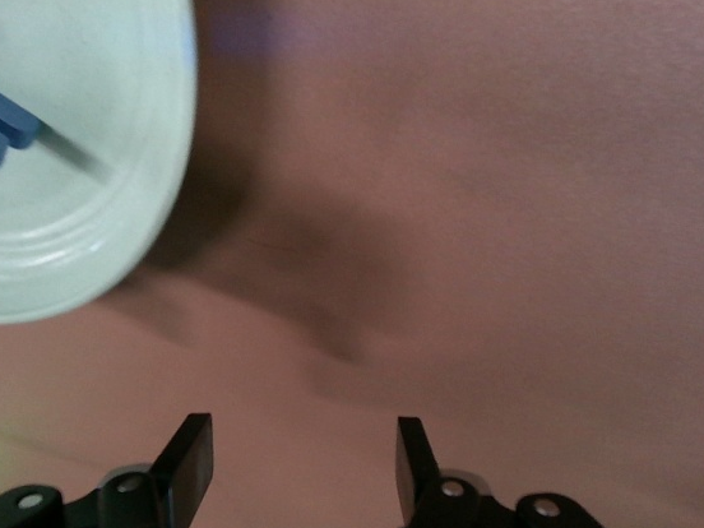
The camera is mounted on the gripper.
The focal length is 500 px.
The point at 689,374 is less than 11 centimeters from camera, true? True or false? false
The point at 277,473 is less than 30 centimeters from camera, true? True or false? true
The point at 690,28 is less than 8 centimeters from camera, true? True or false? false
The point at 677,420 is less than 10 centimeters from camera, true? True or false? false
